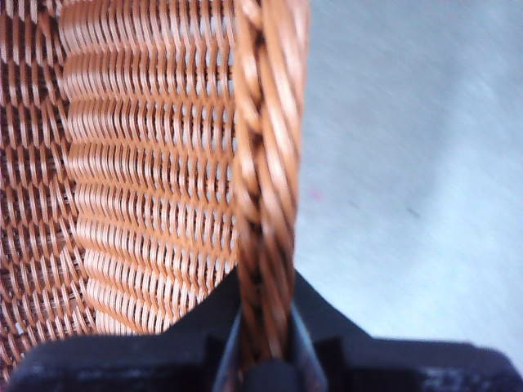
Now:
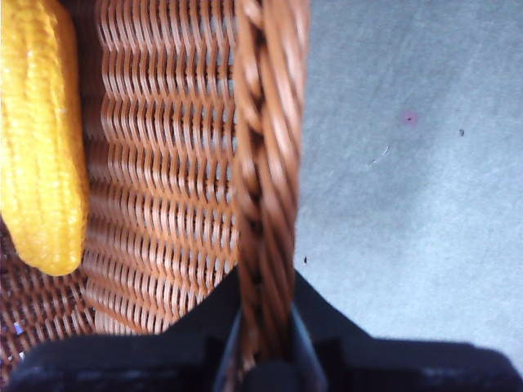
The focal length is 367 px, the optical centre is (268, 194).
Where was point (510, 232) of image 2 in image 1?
[397, 280]
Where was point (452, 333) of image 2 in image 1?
hidden
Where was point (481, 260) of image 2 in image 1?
[379, 304]
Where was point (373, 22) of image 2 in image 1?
hidden
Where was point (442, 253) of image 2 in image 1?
[348, 299]
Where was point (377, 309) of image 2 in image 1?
hidden
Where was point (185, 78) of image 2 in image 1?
moved
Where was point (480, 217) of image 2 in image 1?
[373, 269]
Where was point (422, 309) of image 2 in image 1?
hidden
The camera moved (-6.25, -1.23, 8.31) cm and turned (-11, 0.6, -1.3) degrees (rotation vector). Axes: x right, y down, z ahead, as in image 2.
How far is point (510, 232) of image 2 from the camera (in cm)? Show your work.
Same point in image 1: (397, 280)
Lens distortion: small
Without the rotation = (397, 280) rotated by (11, -0.6, 1.3) degrees = (388, 211)
Parallax in x = 388 − 510 = -122 px
Pixels from centre = 388 − 268 = 120 px
Depth = (focal length × move right − pixels from centre × move ahead) / parallax = (367 × (-6.25) − 120 × 8.31) / (-122) = (-2293.75 − 997.2) / (-122) = -3290.95 / (-122) = 27.0 cm
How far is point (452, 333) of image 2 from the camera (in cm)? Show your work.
Same point in image 1: hidden, so can't triangulate
Estimated depth ≈ 29.7 cm
